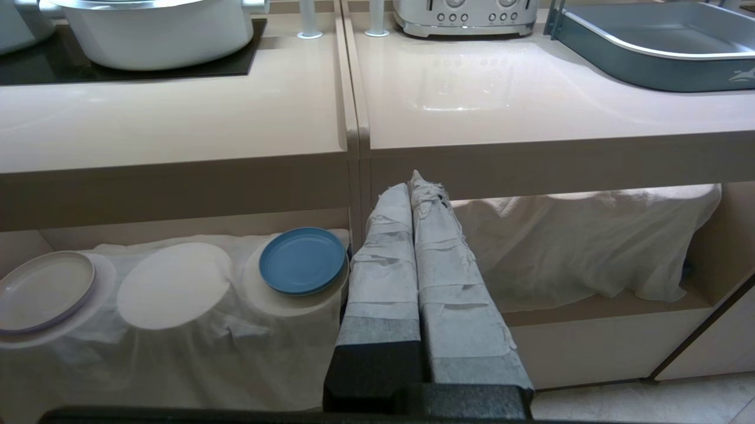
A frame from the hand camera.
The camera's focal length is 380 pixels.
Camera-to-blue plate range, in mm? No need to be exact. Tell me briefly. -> Maybe 876 millimetres.
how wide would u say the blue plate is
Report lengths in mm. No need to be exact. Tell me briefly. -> Around 191 millimetres, I'd say.
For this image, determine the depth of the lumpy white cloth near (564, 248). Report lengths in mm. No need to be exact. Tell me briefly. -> I'd estimate 826 millimetres.
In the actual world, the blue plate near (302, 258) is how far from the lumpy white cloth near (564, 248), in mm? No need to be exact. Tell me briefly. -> Straight line: 582 millimetres.
